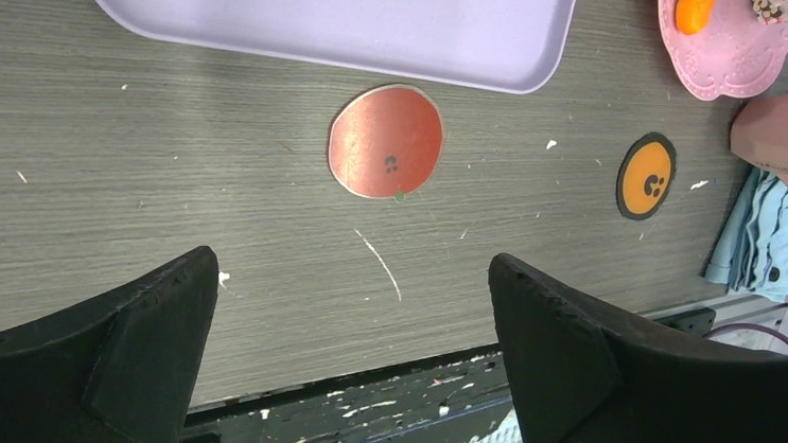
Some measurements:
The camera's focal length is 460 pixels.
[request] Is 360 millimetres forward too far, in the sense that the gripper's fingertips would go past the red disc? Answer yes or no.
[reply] Yes.
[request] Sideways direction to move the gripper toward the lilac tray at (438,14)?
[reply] right
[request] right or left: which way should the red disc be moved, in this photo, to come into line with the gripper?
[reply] left
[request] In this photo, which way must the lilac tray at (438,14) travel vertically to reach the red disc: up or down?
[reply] down
